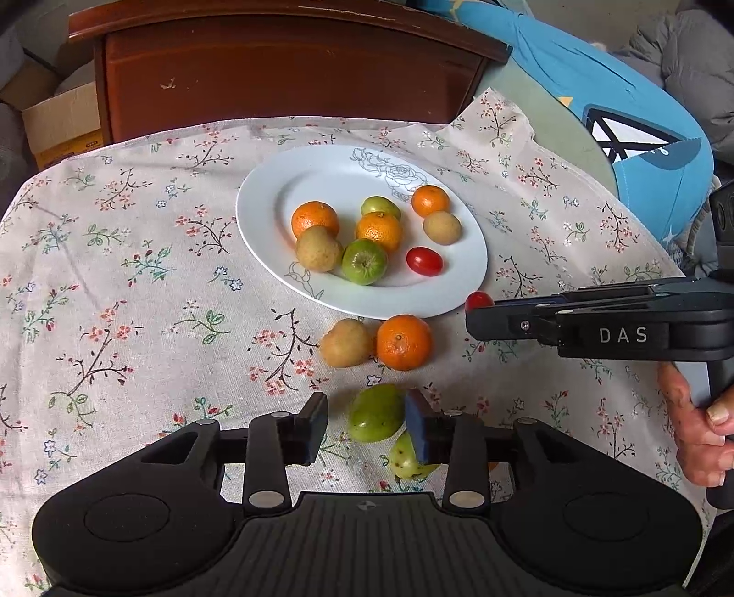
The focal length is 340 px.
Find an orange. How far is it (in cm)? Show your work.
Position in the image: (404, 342)
Edge pixels: (375, 343), (432, 343)
Size in pixels = 432 − 375 = 57 px
Real size ≈ 3.2 cm
Depth = focal length × real size ÷ size in pixels = 340 × 3.2 ÷ 57 = 19.1 cm
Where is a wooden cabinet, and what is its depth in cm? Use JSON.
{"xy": [285, 69], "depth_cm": 26.6}
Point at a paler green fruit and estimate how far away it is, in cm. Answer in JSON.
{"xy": [406, 462], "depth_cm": 15.7}
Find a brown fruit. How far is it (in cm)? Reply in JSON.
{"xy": [345, 343], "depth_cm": 18.1}
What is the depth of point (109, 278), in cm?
18.1
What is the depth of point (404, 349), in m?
0.18
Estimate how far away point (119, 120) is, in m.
0.22
